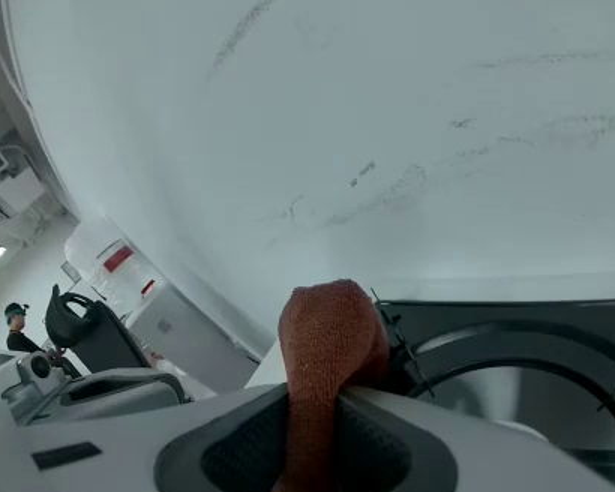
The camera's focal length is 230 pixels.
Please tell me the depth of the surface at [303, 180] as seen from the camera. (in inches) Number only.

7.4

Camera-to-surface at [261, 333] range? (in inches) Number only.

25.7

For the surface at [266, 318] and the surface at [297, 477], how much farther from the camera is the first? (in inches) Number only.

17.4

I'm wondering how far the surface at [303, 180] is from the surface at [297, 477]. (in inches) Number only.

7.7

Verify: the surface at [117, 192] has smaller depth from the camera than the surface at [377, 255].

No

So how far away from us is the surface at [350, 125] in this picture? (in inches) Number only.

5.4

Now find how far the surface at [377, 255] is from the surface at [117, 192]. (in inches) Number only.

27.5

